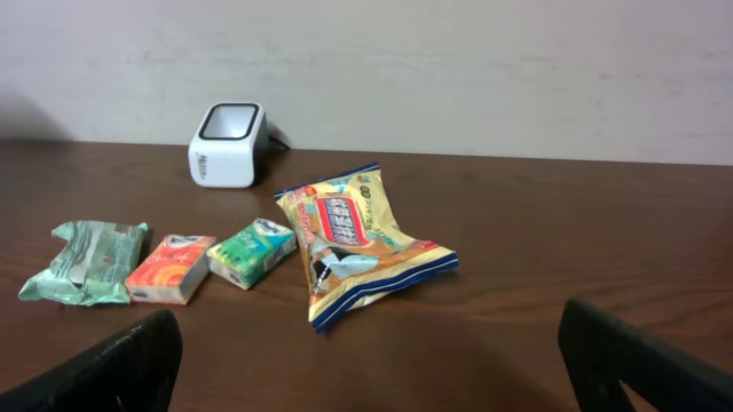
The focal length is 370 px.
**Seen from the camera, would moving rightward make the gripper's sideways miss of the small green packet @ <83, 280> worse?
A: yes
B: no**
A: yes

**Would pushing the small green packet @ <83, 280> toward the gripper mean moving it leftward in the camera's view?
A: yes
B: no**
B: no

